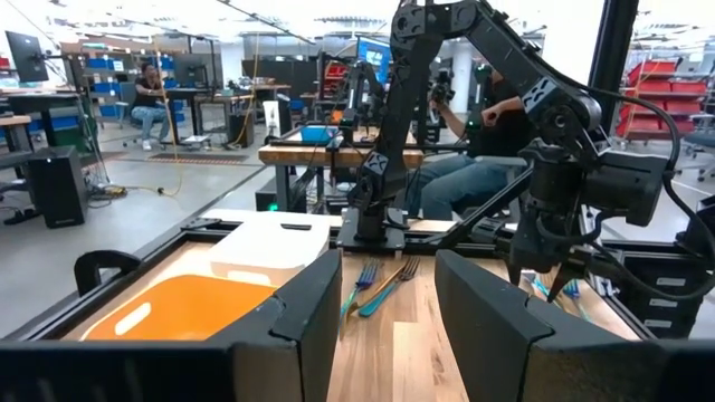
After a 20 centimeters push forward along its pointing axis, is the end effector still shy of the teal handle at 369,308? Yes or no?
yes
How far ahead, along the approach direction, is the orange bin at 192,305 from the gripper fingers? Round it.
28 centimeters
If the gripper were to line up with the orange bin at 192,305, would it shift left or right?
left
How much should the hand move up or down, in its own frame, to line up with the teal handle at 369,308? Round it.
down 26 centimeters
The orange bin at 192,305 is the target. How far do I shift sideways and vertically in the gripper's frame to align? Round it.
left 22 centimeters, down 21 centimeters
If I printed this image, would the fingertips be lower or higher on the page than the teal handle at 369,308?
higher
